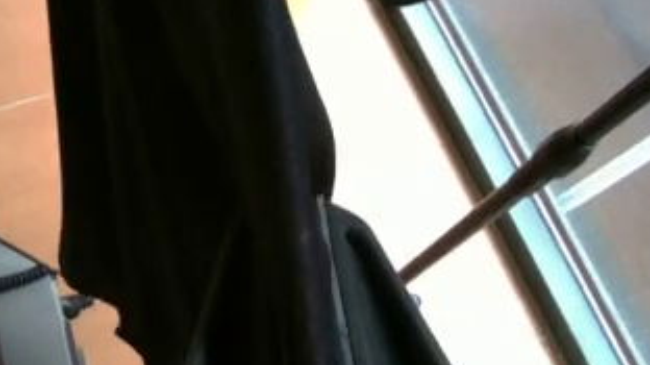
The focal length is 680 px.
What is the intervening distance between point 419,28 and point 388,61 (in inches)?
4.04

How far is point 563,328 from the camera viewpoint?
1.336 m

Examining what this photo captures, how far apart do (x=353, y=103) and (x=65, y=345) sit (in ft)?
2.524

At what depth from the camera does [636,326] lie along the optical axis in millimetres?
1367

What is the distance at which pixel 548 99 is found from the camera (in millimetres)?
1410

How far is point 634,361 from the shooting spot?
1.341 metres

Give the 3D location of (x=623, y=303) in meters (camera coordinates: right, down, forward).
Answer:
(0.586, 0.242, 1.383)

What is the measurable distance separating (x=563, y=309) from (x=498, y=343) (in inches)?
5.68

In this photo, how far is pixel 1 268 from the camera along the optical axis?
948mm

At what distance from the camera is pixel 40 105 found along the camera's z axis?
129.1 cm

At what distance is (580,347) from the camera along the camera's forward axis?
131.2cm

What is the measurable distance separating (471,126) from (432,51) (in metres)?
0.185

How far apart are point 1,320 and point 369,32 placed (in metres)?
0.962

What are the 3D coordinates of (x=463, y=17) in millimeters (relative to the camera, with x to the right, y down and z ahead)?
(294, -350, 1540)

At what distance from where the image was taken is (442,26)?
1.529 metres

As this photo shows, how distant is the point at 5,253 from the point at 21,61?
0.512 meters

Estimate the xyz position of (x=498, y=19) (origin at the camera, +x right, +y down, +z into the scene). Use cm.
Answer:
(35.8, -33.4, 149.8)

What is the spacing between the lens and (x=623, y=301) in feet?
4.537
